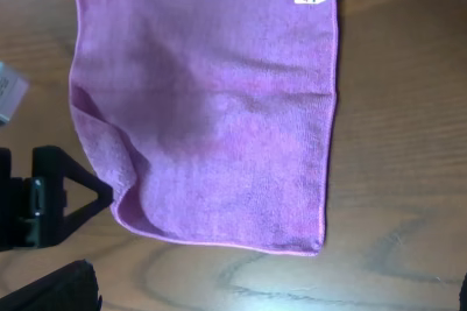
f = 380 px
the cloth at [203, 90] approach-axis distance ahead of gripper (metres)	0.296
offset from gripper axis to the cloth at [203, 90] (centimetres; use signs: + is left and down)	(+7.4, +2.7)
